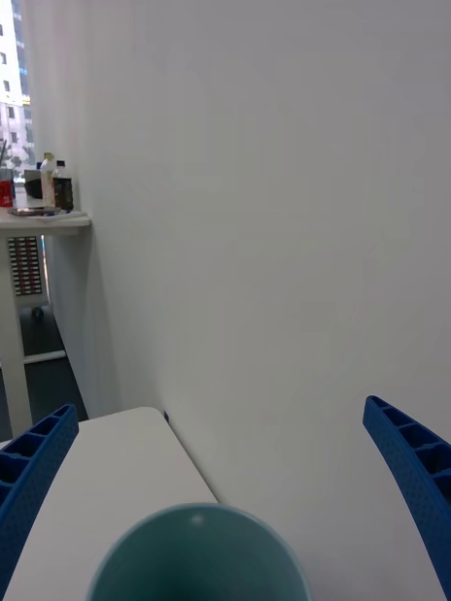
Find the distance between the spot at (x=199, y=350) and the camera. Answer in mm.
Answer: 644
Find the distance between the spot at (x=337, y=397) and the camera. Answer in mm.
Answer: 374
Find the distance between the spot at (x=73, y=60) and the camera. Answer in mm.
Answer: 1252
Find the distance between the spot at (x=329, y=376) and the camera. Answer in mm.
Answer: 380
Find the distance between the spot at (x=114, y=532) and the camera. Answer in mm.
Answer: 551
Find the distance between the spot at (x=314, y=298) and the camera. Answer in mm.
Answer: 386
